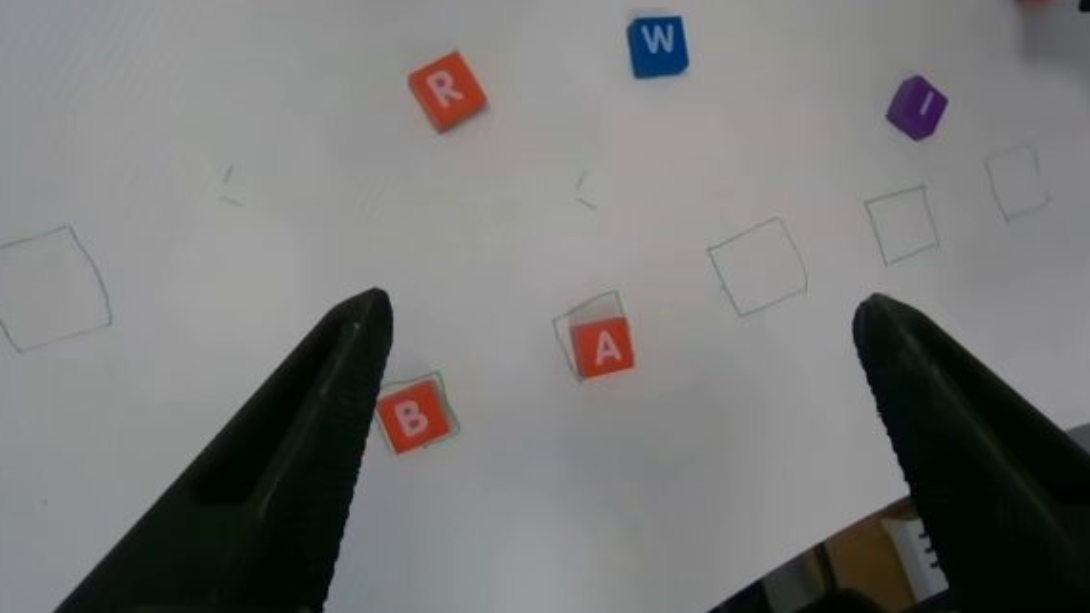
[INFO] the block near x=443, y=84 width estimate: 3 centimeters
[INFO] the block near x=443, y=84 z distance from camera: 32 centimeters
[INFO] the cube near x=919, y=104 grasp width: 3 centimeters
